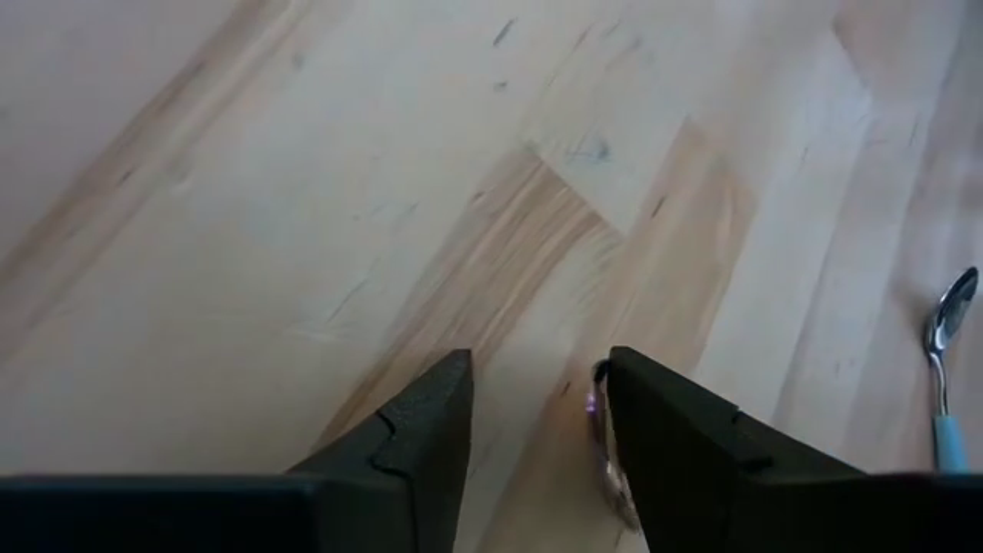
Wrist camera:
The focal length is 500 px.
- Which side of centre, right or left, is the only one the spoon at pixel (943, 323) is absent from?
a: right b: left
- b
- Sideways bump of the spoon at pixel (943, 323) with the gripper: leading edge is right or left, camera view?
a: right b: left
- a
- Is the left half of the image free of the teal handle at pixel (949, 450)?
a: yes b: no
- a
